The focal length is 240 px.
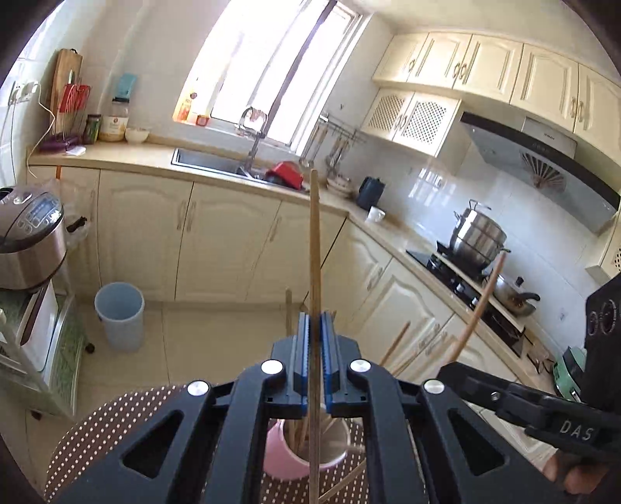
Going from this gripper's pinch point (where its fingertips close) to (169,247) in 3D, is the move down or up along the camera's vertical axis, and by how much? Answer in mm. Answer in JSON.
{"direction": "up", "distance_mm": 87}

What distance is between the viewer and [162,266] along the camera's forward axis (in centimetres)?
97.5

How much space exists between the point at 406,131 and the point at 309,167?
29.57 inches

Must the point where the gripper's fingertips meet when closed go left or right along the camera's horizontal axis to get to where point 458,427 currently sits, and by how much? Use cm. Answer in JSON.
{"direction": "right", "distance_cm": 4.5}

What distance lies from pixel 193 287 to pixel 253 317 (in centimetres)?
42.9

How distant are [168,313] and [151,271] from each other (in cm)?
28.4

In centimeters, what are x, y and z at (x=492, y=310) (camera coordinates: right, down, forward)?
(79.4, 22.8, 81.3)

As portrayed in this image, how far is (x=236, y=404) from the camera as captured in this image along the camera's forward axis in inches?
2.33

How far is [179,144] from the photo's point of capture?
1140mm

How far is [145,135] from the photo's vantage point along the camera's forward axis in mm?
940

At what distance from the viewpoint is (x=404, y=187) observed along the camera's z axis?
5.520 ft

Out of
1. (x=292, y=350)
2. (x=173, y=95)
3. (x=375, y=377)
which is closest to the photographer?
(x=375, y=377)

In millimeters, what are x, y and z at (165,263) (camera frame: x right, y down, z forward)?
(-694, 19, 973)

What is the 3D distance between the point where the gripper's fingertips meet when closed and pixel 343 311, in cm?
123.9

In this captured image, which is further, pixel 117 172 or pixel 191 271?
pixel 191 271

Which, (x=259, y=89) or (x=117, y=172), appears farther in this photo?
(x=259, y=89)

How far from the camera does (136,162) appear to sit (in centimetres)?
68.6

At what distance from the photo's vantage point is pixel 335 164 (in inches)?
68.70

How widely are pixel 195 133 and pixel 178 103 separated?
233 millimetres

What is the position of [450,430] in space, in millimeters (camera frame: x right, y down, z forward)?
(38, 47, 44)

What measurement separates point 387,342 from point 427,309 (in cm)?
26.7

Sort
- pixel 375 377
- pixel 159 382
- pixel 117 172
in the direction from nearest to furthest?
pixel 375 377 → pixel 117 172 → pixel 159 382

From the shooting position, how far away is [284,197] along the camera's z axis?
3.602 feet

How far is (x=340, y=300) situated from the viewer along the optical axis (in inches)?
53.28

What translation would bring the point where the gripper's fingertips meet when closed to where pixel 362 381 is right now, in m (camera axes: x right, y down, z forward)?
(0.017, 0.007, -0.058)

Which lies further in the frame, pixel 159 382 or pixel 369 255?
pixel 369 255

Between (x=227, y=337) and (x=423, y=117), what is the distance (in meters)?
1.768
